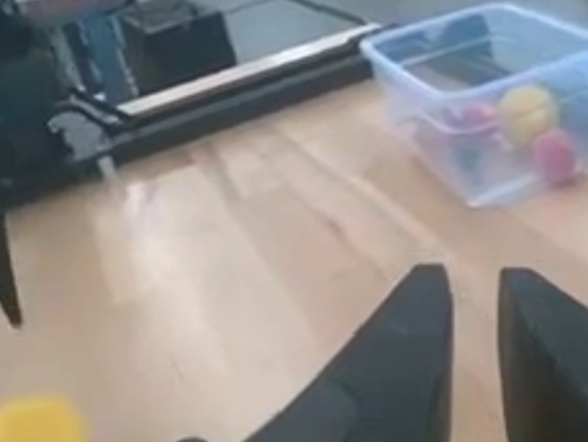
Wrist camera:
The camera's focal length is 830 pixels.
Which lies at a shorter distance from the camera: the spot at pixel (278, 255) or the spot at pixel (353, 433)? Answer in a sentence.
The spot at pixel (353, 433) is nearer the lens.
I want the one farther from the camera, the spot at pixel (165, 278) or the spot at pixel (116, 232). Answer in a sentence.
The spot at pixel (116, 232) is deeper.
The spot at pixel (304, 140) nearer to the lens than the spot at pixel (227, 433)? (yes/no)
No
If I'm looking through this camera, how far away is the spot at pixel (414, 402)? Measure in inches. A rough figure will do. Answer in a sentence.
I'd say 3 inches.
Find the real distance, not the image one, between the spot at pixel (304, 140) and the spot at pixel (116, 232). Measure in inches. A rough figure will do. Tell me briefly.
7 inches or so.
